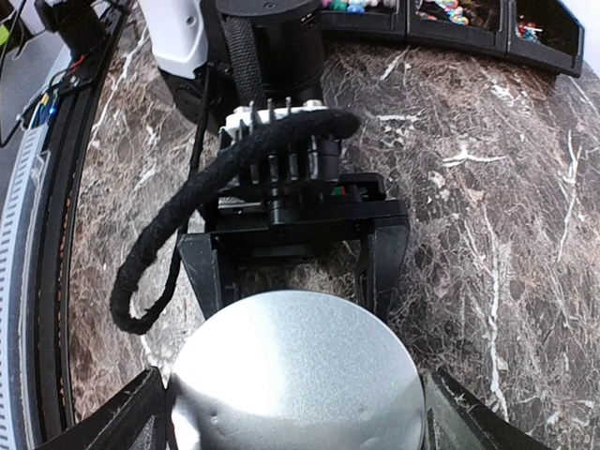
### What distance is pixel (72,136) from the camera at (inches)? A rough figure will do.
Depth: 12 inches.

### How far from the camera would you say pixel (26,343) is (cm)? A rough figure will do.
The depth is 21 centimeters.

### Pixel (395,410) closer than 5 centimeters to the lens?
No.

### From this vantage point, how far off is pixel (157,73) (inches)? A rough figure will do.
13 inches or so.

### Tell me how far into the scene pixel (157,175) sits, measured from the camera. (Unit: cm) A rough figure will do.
Depth: 27 centimeters.

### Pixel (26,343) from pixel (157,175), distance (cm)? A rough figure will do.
It comes to 21 centimeters.

